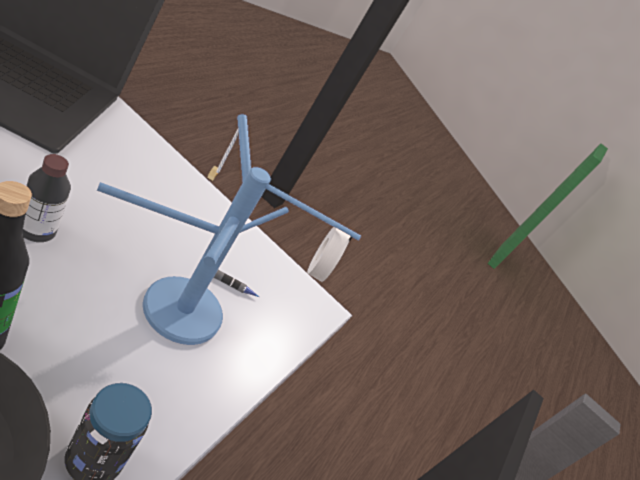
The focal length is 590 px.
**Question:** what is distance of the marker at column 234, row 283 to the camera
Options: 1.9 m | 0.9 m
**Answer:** 0.9 m

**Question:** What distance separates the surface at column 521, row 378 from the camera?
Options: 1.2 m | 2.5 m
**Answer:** 2.5 m

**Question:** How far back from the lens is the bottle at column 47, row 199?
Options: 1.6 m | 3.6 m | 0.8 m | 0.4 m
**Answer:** 0.8 m

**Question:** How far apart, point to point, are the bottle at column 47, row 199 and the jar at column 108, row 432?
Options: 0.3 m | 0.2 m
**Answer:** 0.3 m

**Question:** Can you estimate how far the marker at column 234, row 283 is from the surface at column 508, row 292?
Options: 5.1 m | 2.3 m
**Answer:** 2.3 m

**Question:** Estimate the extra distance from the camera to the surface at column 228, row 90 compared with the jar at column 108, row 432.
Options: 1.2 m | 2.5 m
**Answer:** 2.5 m

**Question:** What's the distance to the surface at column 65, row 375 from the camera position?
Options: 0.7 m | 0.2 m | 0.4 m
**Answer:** 0.7 m

